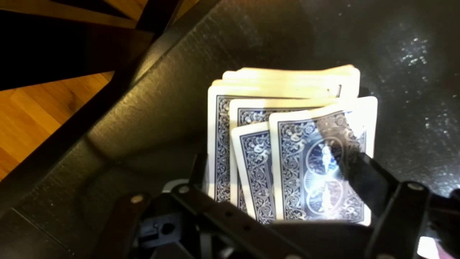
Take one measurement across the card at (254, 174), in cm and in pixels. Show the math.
Actual span ≈ 1.8 cm
Edges: (239, 176), (271, 172)
Span in the image = √((271 − 239)² + (176 − 172)²) = 32 px
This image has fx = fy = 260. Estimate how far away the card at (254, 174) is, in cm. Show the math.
Distance = focal length × actual span / span in the image = 260 × 1.8 / 32 = 14.6 cm
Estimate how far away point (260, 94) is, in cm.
14.8
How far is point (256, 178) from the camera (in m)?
0.154
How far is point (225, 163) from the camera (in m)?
0.156
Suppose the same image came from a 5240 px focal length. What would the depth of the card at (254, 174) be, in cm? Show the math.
Distance = focal length × actual span / span in the image = 5240 × 1.8 / 32 = 294.8 cm
